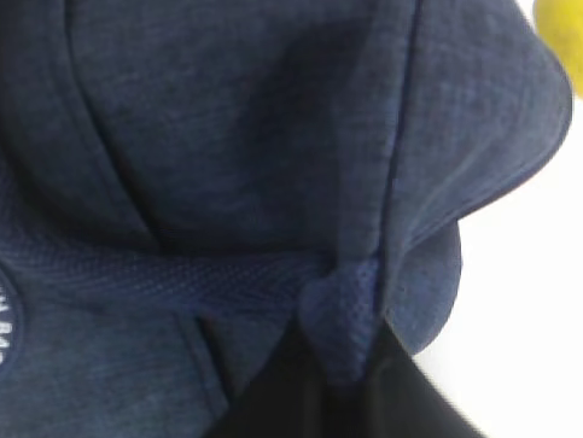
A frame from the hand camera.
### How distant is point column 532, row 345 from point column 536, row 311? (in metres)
~0.020 m

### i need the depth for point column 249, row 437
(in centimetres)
~7.5 cm

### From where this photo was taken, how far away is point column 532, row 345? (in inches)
~13.8 in

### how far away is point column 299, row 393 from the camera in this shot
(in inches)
~3.3 in

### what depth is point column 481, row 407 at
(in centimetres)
~34.1 cm

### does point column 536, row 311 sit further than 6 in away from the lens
yes

